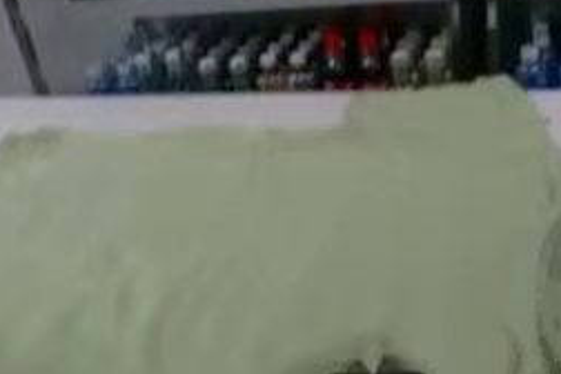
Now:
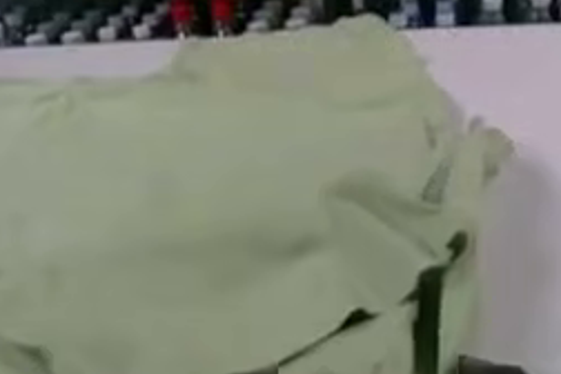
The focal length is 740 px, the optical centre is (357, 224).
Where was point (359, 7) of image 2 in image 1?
[493, 42]
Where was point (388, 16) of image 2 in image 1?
[520, 57]
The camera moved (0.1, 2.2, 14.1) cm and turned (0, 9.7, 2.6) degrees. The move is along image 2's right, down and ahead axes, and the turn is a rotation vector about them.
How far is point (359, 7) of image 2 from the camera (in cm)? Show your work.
In image 1: (493, 42)
Lens distortion: small
Without the rotation = (493, 42) rotated by (0, -9.7, -2.6) degrees = (358, 42)
Disparity in y = 42 - 7 = 35 px
Pixels from centre = 42 - 224 = -182 px
Depth = (focal length * move down - pixels from centre * move ahead) / disparity = (740 * 2.2 - (-182) * 14.1) / 35 = (1628 - (-2566.2)) / 35 = 4194.2 / 35 = 119.8 cm
